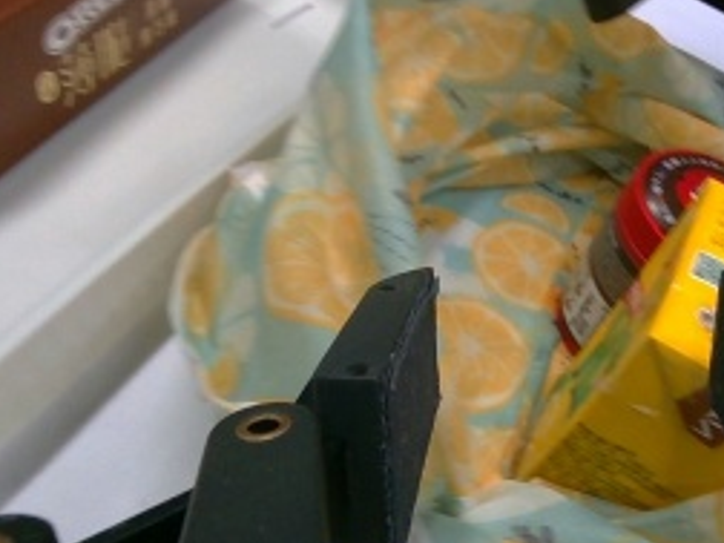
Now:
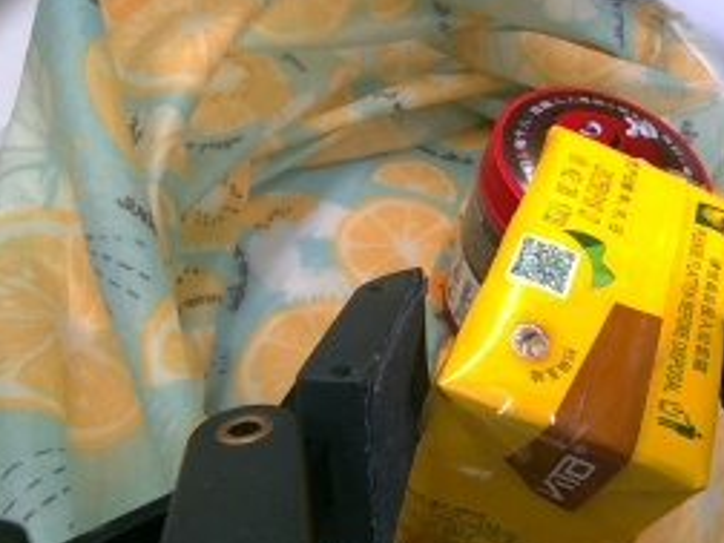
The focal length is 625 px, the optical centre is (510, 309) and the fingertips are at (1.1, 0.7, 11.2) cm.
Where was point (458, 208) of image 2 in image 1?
[571, 238]
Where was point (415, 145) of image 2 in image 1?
[537, 181]
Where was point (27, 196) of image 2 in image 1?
[307, 182]
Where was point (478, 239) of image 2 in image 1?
[608, 261]
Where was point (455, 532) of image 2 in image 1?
[604, 469]
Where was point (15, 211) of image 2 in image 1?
[301, 191]
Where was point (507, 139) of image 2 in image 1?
[646, 184]
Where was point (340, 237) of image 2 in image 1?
[476, 248]
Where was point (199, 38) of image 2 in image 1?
[421, 73]
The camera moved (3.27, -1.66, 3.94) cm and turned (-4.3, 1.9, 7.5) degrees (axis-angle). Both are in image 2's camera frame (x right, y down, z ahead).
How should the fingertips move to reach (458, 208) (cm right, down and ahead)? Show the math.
Match in image 1: (571, 238)
Lens distortion: small
With the camera's turn undone = (571, 238) rotated by (4.3, -1.9, -7.5) degrees = (538, 184)
Disparity in x = 538 - 458 = 80 px
Pixels from centre = 538 - 510 = 28 px
Depth = (focal length * move right - pixels from centre * move ahead) / disparity = (625 * 3.27 - 28 * 3.94) / 80 = (2043.75 - 110.32) / 80 = 1933.43 / 80 = 24.2 cm
Right of the camera = (x - centre x) * depth / focal length = (458 - 510) * 24.2 / 625 = -2.0 cm
Down from the camera = (y - centre y) * depth / focal length = (208 - 309) * 24.2 / 625 = -3.9 cm
Offset = (right, down, depth) - fingertips = (-2.0, -3.9, 24.2) - (1.1, 0.7, 11.2) = (-3.1, -4.6, 13.0) cm
Would the fingertips close on that exact spot? no
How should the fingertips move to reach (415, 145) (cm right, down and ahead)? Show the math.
Match in image 1: (537, 181)
Lens distortion: small
With the camera's turn undone = (537, 181) rotated by (4.3, -1.9, -7.5) degrees = (496, 130)
Disparity in x = 496 - 415 = 81 px
Pixels from centre = 496 - 510 = -14 px
Depth = (focal length * move right - pixels from centre * move ahead) / disparity = (625 * 3.27 - (-14) * 3.94) / 81 = (2043.75 - (-55.16)) / 81 = 2098.91 / 81 = 25.9 cm
Right of the camera = (x - centre x) * depth / focal length = (415 - 510) * 25.9 / 625 = -3.9 cm
Down from the camera = (y - centre y) * depth / focal length = (145 - 309) * 25.9 / 625 = -6.8 cm
Offset = (right, down, depth) - fingertips = (-3.9, -6.8, 25.9) - (1.1, 0.7, 11.2) = (-5.0, -7.5, 14.7) cm
Would the fingertips close on that exact spot? no
